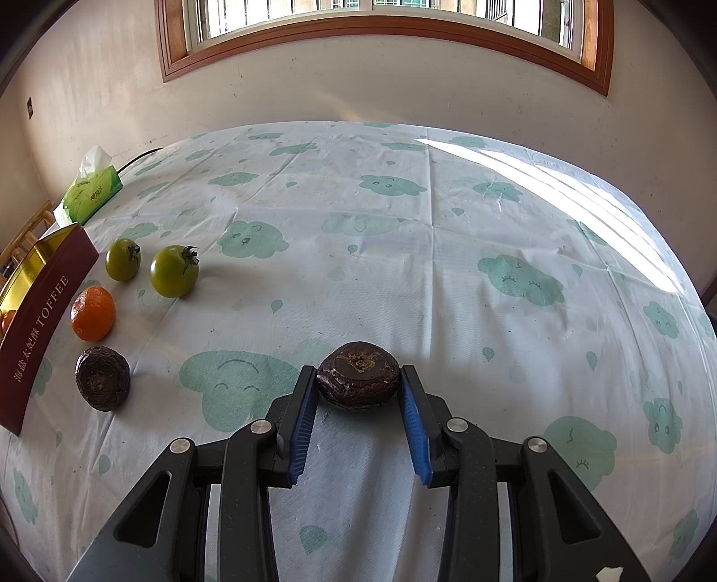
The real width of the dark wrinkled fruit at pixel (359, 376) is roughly 31 mm.
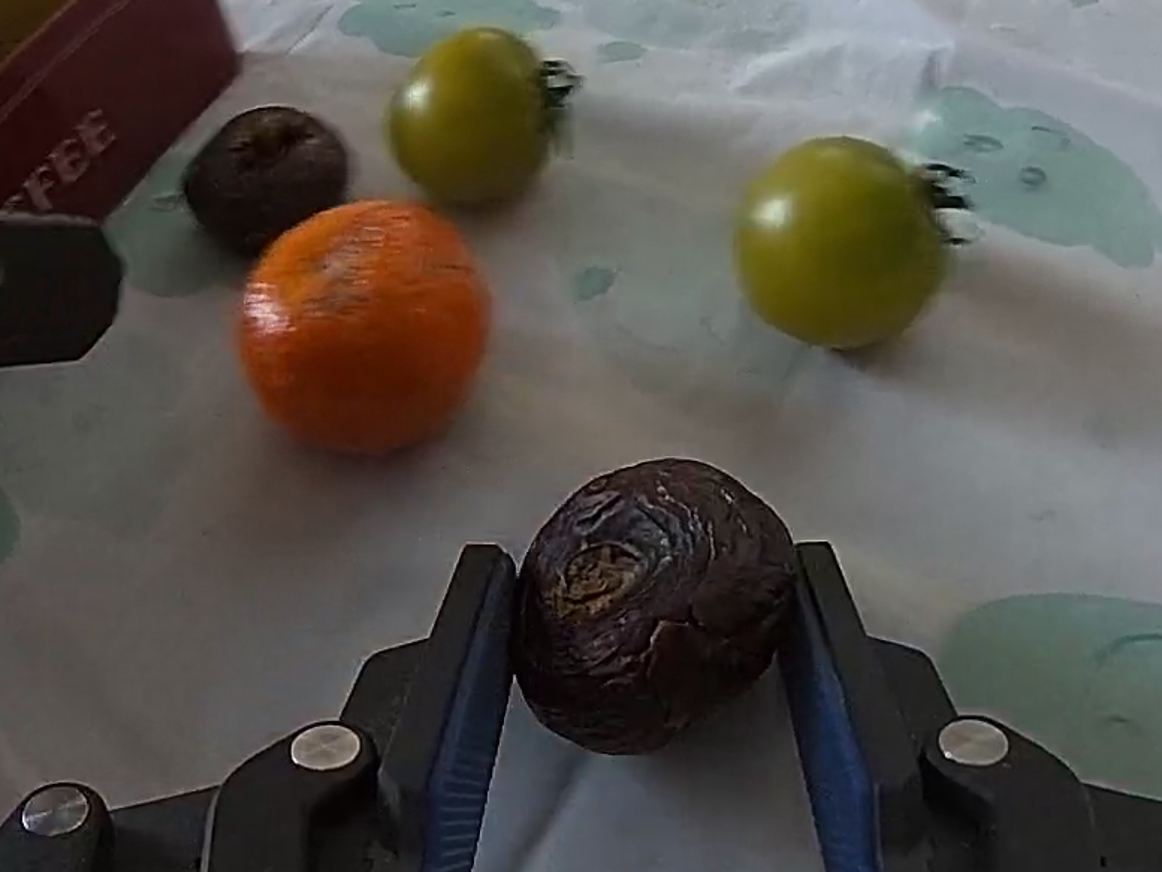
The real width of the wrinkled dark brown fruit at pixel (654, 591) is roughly 37 mm.
